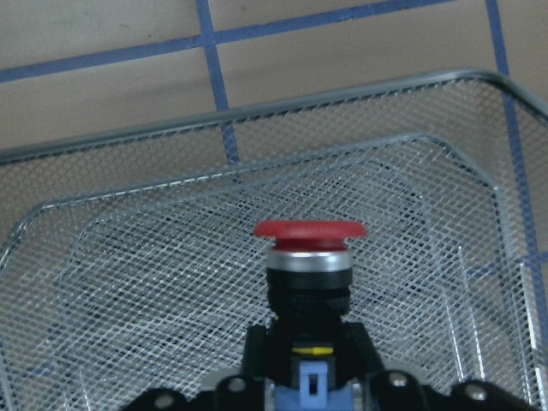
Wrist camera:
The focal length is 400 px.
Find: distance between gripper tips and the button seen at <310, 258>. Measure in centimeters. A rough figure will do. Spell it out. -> five centimetres
